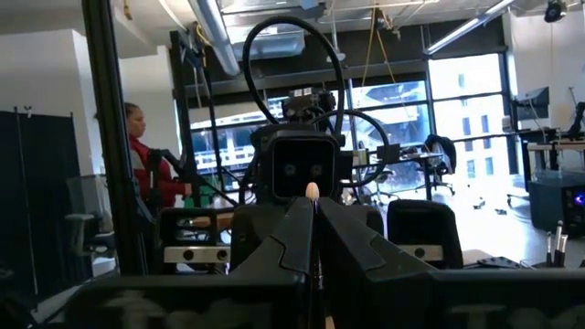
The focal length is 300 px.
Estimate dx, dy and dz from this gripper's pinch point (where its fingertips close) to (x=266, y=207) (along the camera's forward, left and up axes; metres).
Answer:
(0.057, 0.024, -0.007)

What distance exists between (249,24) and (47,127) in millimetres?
2393

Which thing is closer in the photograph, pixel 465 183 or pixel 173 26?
pixel 173 26

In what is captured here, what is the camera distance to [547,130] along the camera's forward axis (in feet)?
10.343

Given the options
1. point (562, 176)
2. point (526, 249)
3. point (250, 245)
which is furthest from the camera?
point (562, 176)

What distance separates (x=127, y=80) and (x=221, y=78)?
3.839 ft

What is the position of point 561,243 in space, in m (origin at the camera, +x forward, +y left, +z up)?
(0.479, -0.441, -0.133)

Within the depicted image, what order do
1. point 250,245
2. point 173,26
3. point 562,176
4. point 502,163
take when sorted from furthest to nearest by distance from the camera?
point 502,163
point 173,26
point 562,176
point 250,245

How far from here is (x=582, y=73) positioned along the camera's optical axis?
376.3 centimetres

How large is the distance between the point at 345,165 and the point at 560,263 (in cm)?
49.7

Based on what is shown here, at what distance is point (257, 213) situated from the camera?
163mm

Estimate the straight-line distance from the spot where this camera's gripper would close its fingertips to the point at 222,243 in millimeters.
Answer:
98

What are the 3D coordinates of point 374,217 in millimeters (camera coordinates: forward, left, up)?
(167, -47, -31)

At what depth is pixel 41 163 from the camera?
8.365 feet

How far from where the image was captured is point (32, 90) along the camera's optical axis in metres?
2.682

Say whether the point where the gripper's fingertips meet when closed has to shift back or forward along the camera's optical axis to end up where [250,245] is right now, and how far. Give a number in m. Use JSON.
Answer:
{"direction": "forward", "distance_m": 0.049}

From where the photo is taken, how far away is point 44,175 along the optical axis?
2561 millimetres

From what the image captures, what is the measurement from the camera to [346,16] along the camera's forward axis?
4024mm

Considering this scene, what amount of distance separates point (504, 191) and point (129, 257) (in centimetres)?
452.6

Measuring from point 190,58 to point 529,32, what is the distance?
4674mm

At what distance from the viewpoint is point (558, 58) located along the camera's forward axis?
12.850ft

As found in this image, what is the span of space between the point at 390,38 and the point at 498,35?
1603 mm

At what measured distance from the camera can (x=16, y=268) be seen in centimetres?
229.7

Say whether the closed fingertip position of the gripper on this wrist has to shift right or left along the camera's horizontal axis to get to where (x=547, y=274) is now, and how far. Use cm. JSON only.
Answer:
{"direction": "right", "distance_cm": 2.2}

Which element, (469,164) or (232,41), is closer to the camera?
(232,41)

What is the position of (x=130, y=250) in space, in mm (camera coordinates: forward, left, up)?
(506, 275, -153)
